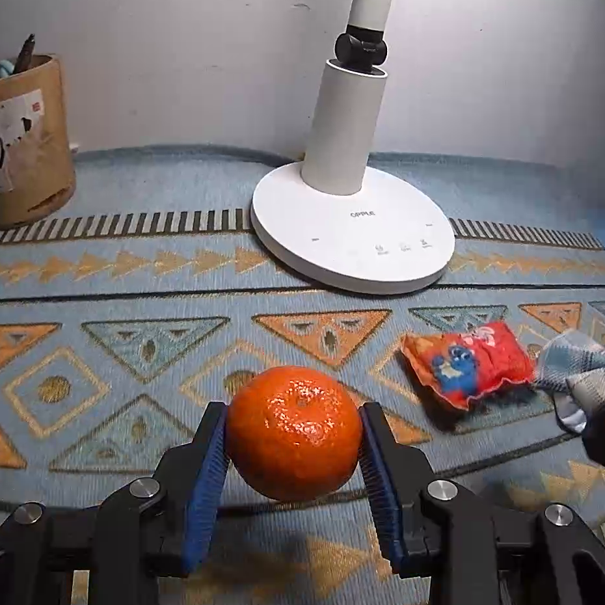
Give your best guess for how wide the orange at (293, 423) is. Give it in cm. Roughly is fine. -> approximately 4 centimeters
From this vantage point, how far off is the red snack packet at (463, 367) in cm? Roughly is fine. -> approximately 20 centimeters
